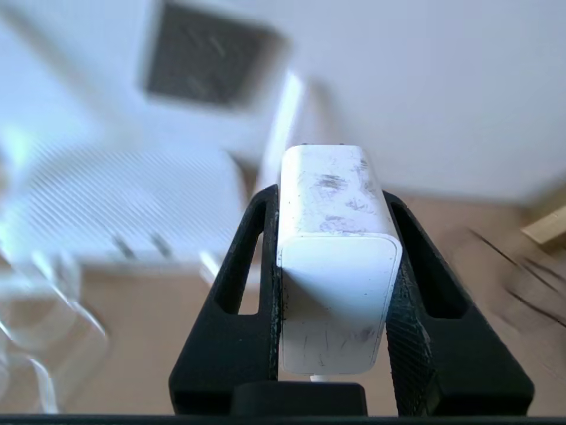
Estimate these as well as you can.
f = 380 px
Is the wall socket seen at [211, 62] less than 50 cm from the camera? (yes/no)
Yes.
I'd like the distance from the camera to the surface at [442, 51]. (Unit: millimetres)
About 366 mm.
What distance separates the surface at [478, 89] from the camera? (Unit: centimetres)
About 42.6 cm.
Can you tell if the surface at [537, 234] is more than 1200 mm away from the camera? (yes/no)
No.
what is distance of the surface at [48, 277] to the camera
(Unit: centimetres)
About 30.6 cm.
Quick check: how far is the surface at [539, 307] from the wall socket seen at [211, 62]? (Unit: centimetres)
About 56.3 cm.
